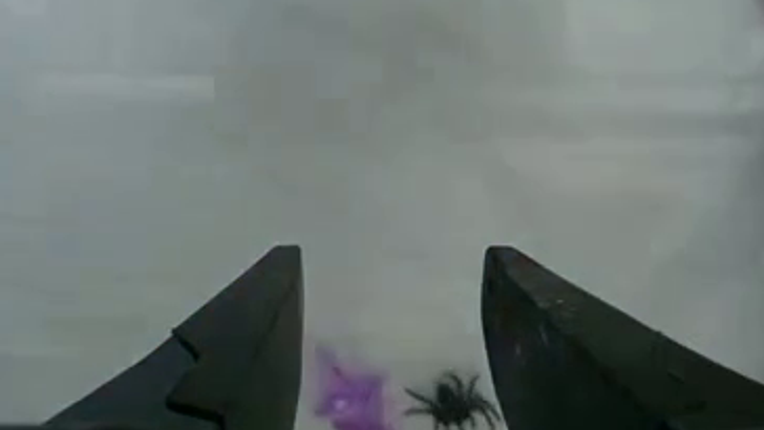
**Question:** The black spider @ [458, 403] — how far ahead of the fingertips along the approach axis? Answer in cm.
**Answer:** 10.3 centimetres

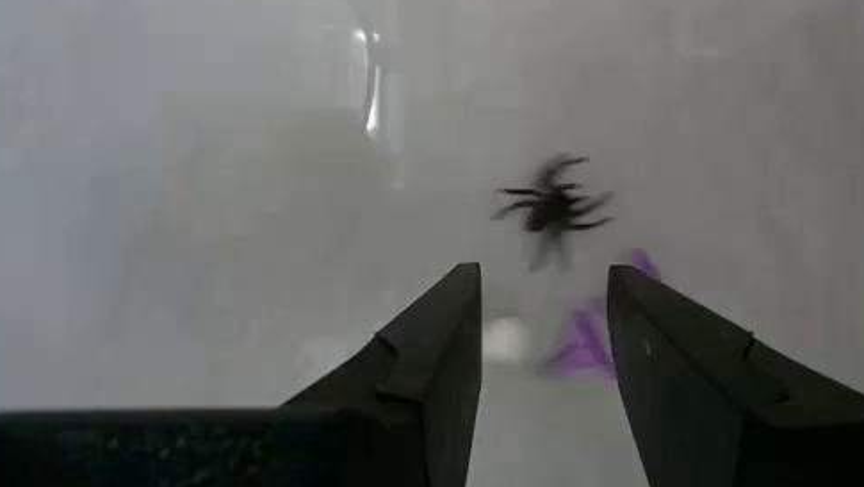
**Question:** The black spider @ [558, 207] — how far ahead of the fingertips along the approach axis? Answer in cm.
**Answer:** 6.4 centimetres

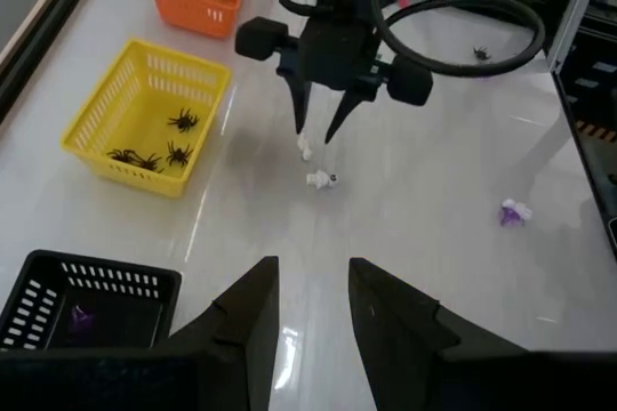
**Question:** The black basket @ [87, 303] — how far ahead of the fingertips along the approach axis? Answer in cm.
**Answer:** 16.4 centimetres

